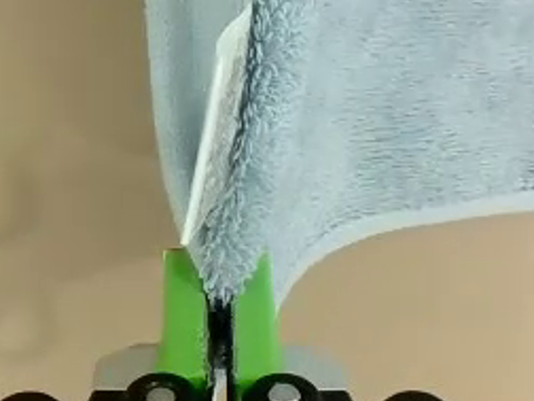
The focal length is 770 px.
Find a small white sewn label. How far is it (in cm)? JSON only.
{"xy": [227, 71], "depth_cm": 12.8}
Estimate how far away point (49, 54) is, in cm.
18.1
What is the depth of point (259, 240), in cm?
13.4
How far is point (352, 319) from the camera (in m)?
0.228
